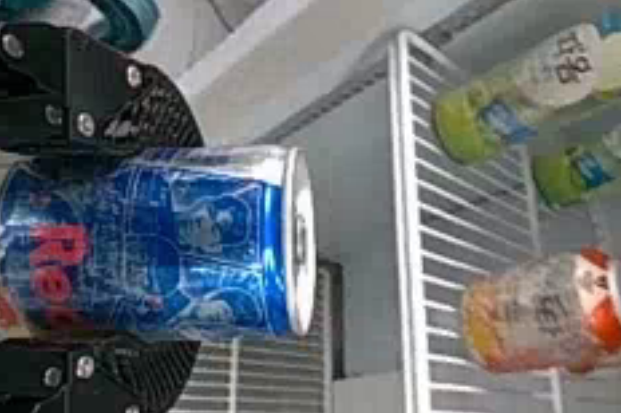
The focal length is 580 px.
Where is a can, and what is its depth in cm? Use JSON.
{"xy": [151, 245], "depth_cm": 14.1}
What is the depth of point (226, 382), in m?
0.763
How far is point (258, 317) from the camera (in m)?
0.144
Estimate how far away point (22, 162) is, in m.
0.148
